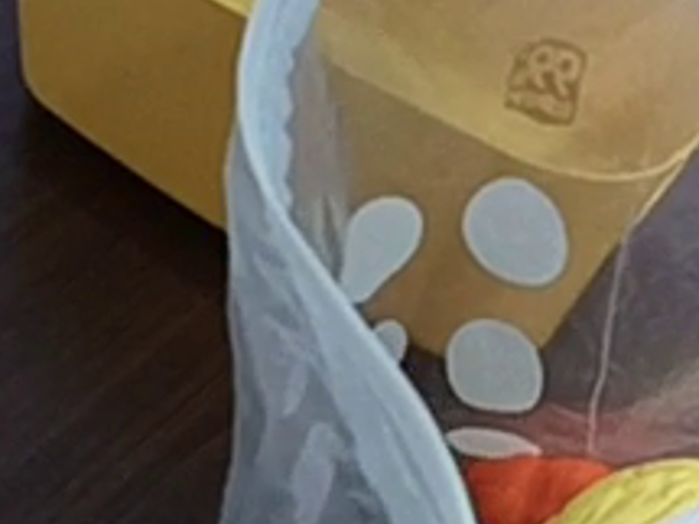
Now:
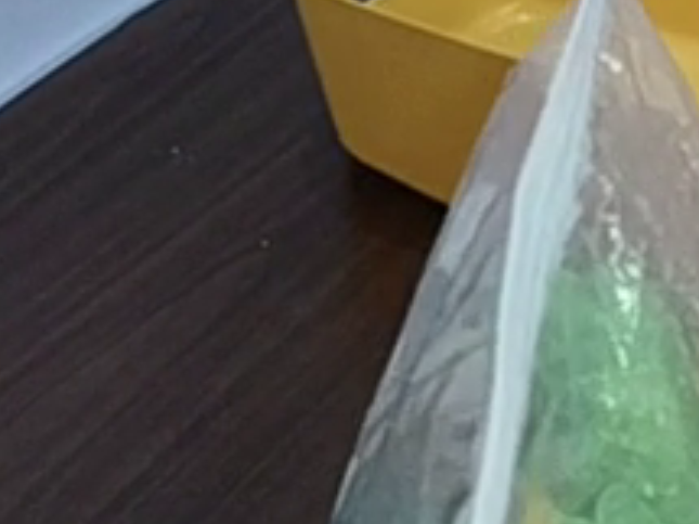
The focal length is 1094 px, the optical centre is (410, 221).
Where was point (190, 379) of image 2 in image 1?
out of view
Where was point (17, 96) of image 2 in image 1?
out of view
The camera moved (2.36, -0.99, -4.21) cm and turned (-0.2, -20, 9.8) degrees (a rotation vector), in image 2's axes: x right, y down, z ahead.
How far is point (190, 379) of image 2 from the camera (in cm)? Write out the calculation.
Same point in image 1: out of view, so can't triangulate
Depth ≈ 46.7 cm
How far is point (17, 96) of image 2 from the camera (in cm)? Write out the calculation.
Same point in image 1: out of view, so can't triangulate
Depth ≈ 65.8 cm
